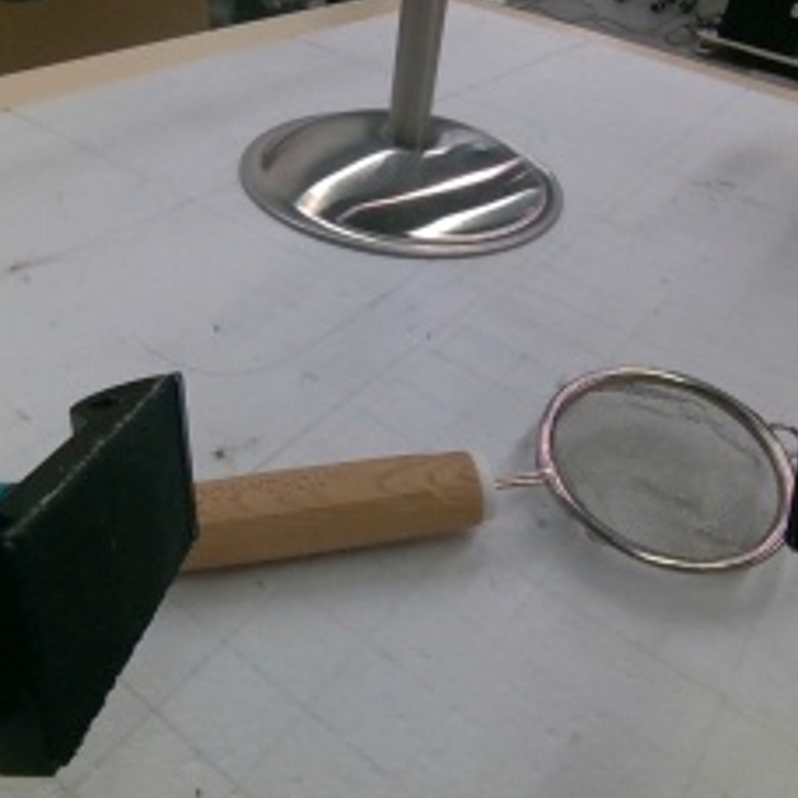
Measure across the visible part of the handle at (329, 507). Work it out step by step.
Actual span ~ 2.1 cm
Endpoints: (324, 465), (335, 552)
Span in the image = sqrt((335 - 324)**2 + (552 - 465)**2) = 88 px
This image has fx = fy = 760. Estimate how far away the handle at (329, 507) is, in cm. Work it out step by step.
Depth = focal length * actual span / span in the image = 760 * 2.1 / 88 = 18.1 cm
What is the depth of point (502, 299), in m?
0.29
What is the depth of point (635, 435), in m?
0.24
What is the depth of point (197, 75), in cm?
44.2
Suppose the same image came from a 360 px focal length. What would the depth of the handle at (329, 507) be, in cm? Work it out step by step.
Depth = focal length * actual span / span in the image = 360 * 2.1 / 88 = 8.6 cm
